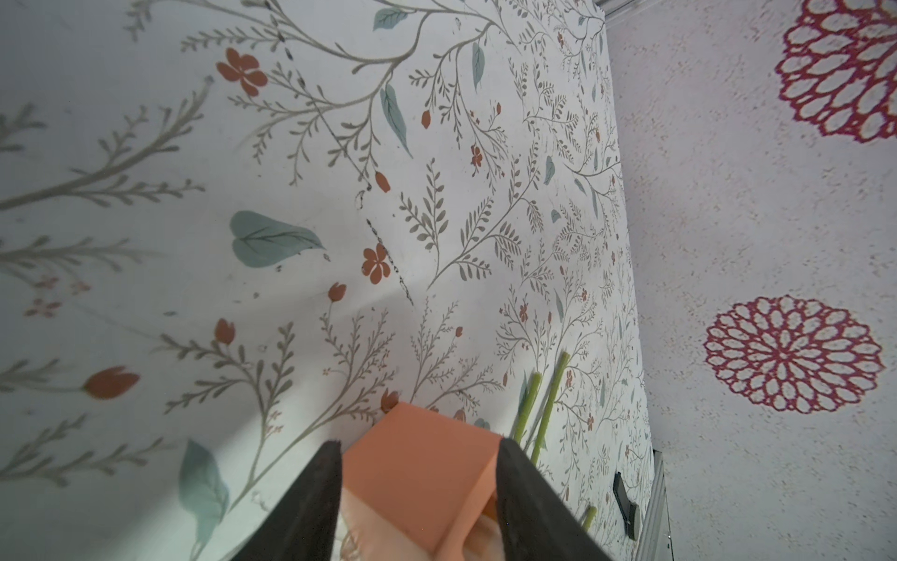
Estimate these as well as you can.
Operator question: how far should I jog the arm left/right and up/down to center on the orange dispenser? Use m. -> Move the gripper 0.002 metres right and 0.008 metres down.
